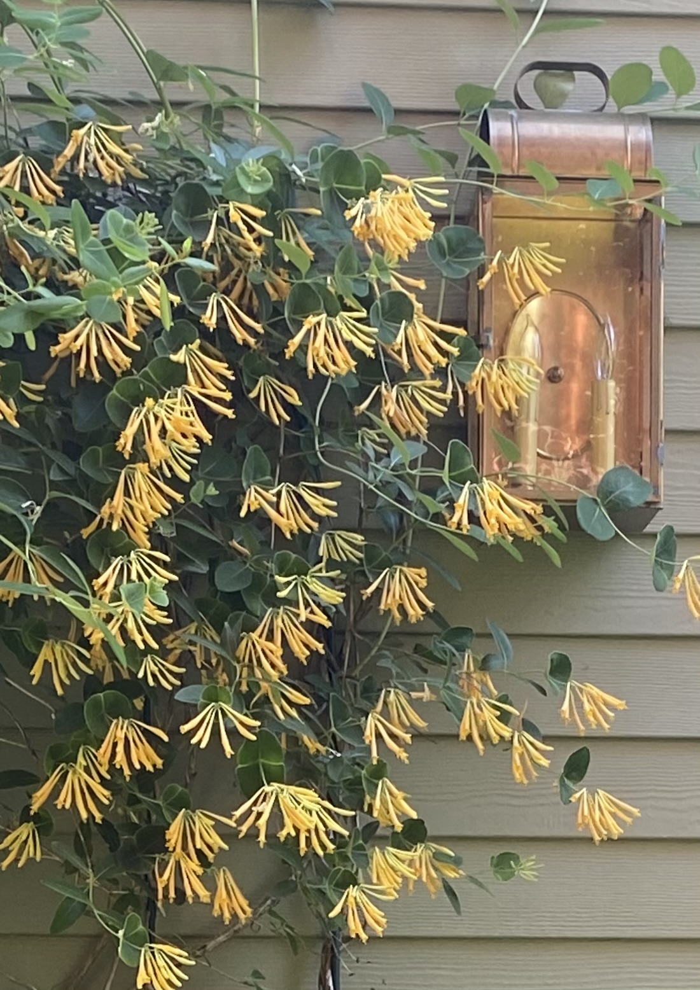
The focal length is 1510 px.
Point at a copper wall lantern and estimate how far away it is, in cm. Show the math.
Position in the image: (580, 297)
Edge pixels: (566, 65), (583, 490)
Apparent span = sqrt((583 - 566)^2 + (490 - 65)^2) = 425 px
Real span ≈ 38.6 cm
Distance = focal length * real span / apparent span = 1510 * 38.6 / 425 = 137.1 cm
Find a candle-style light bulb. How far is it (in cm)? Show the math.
Position in the image: (529, 401)
Edge pixels: (527, 318), (529, 482)
Apparent span = sqrt((529 - 527)^2 + (482 - 318)^2) = 164 px
Real span ≈ 14.9 cm
Distance = focal length * real span / apparent span = 1510 * 14.9 / 164 = 137.2 cm
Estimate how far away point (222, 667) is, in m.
1.247
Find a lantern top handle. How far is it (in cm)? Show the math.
Position in the image: (561, 69)
Edge pixels: (516, 79), (608, 78)
Apparent span = sqrt((608 - 516)^2 + (79 - 78)^2) = 92 px
Real span ≈ 8.7 cm
Distance = focal length * real span / apparent span = 1510 * 8.7 / 92 = 142.8 cm
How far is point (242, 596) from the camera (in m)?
1.248
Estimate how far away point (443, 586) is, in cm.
146.0
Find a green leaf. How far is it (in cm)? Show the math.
Position in the image: (567, 24)
Edge pixels: (536, 28), (604, 21)
Apparent span = sqrt((604 - 536)^2 + (28 - 21)^2) = 68 px
Real span ≈ 6.1 cm
Distance = focal length * real span / apparent span = 1510 * 6.1 / 68 = 135.5 cm
